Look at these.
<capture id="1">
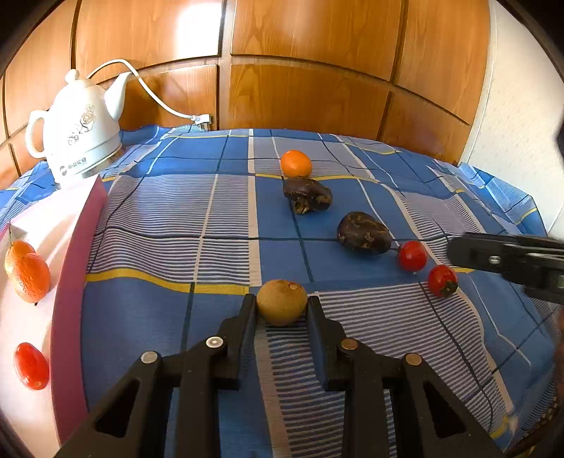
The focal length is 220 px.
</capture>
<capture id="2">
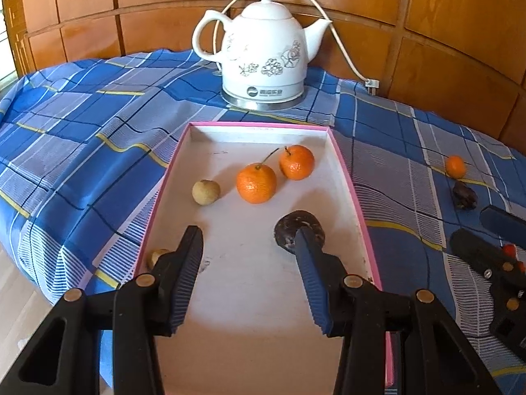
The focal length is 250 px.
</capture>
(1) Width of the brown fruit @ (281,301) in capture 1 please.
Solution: 2.6 centimeters
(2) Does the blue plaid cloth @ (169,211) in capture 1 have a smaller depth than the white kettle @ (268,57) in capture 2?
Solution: Yes
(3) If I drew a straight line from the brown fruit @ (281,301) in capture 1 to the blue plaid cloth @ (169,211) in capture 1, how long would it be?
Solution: 13.6 centimeters
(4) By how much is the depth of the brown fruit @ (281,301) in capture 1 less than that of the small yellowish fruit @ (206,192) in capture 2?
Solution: 13.7 centimeters
